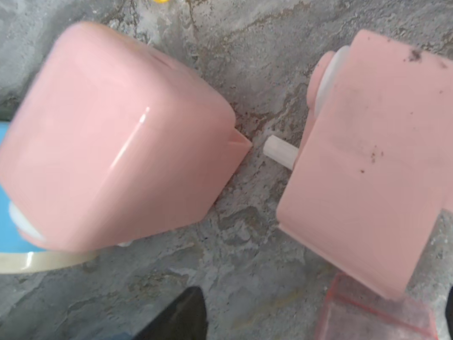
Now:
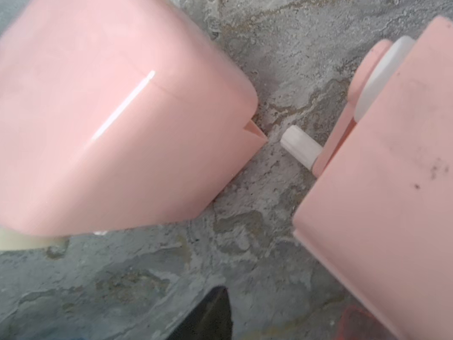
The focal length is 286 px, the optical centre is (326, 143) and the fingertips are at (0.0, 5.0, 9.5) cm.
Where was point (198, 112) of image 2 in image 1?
[186, 138]
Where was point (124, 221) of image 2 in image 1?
[144, 232]
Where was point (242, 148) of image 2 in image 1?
[230, 156]
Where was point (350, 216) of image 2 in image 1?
[314, 202]
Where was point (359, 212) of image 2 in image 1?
[320, 198]
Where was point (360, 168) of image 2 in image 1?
[317, 164]
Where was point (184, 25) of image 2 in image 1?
[163, 71]
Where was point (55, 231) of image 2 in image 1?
[92, 246]
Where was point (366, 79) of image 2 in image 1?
[317, 89]
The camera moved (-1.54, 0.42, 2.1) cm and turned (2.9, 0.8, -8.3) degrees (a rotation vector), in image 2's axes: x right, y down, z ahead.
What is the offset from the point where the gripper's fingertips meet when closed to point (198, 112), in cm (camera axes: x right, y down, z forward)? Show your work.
In image 1: (186, 138)
Lens distortion: small, but non-square pixels can throw off triangulation
Depth by eye ≈ 8.3 cm
Right of the camera = (x - centre x) * depth / focal length = (198 - 326) * 8.3 / 286 = -3.7 cm
Down from the camera = (y - centre y) * depth / focal length = (112 - 143) * 8.3 / 286 = -0.9 cm
Offset = (right, down, depth) - fingertips = (-3.7, -0.9, 8.3) - (0.0, 5.0, 9.5) = (-3.7, -5.9, -1.2) cm
Between the fingers? no
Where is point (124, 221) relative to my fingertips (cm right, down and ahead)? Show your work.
In image 1: (144, 232)
Lens distortion: small
Corrected for the turn = (144, 232) rotated by (-2.9, -0.8, 8.3) degrees = (123, 221)
Disparity in x = 123 - 124 = -1 px, too small to triangulate
Depth by eye ≈ 9.3 cm
Right of the camera = (x - centre x) * depth / focal length = (124 - 326) * 9.3 / 286 = -6.6 cm
Down from the camera = (y - centre y) * depth / focal length = (221 - 143) * 9.3 / 286 = 2.5 cm
Offset = (right, down, depth) - fingertips = (-6.6, 2.5, 9.3) - (0.0, 5.0, 9.5) = (-6.6, -2.5, -0.2) cm
Between the fingers? no
